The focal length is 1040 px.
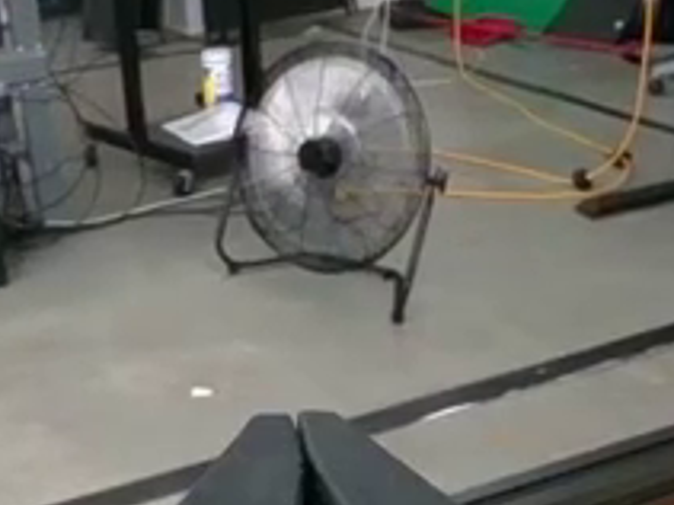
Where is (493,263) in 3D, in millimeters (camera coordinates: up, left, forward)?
(-28, -370, 2602)

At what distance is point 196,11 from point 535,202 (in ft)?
6.262

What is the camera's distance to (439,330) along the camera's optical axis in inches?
89.93

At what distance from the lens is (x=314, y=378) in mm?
2102

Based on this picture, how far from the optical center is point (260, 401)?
202.6 centimetres

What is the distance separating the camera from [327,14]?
5036 millimetres

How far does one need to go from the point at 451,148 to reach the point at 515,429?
165.6cm

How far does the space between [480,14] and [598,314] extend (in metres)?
2.816

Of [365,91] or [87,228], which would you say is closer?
[365,91]

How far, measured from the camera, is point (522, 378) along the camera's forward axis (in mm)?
2091

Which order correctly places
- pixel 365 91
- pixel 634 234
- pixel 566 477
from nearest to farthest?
pixel 566 477 < pixel 365 91 < pixel 634 234

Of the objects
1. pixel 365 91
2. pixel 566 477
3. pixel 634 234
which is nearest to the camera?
pixel 566 477

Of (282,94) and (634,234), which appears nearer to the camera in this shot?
(282,94)

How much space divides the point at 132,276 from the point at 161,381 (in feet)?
1.794

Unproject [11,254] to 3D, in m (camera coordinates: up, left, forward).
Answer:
(-0.003, 0.892, 2.735)

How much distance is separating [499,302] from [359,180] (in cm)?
42.5

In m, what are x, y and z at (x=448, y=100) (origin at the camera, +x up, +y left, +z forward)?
(0.562, -0.397, 3.953)

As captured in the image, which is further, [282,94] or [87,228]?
[87,228]

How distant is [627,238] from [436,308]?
0.632m

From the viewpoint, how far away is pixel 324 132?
7.676ft

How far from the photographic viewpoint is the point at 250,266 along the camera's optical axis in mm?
2626

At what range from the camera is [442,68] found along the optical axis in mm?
4351

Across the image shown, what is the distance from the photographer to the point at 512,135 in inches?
138.43
